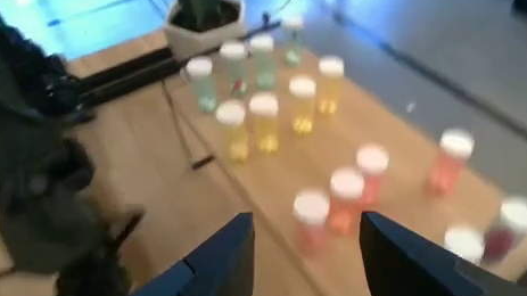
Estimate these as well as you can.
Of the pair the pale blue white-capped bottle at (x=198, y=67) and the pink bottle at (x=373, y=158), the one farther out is the pale blue white-capped bottle.
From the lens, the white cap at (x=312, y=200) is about twenty-seven centimetres away.
